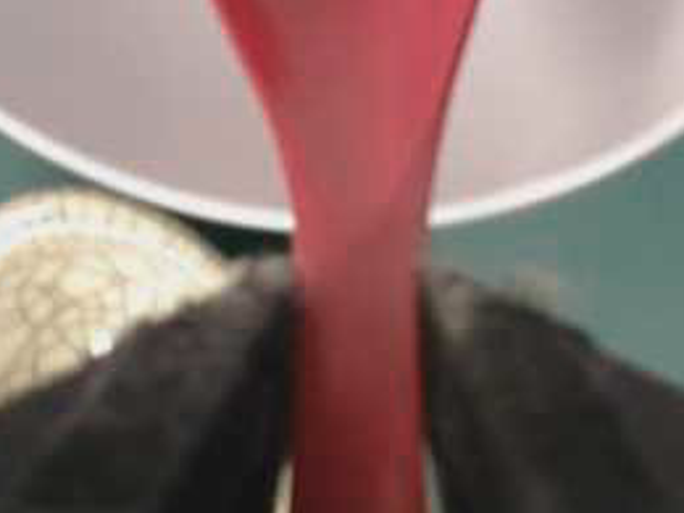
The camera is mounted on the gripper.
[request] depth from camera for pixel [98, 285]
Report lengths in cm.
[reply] 28.7 cm
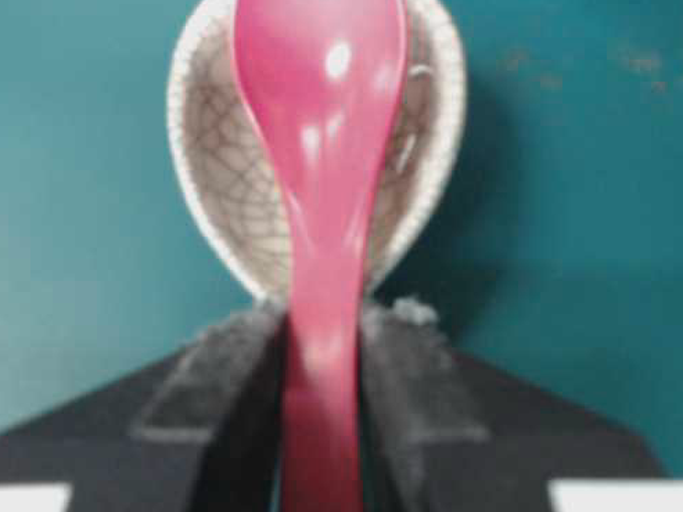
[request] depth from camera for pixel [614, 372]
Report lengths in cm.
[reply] 18.5 cm
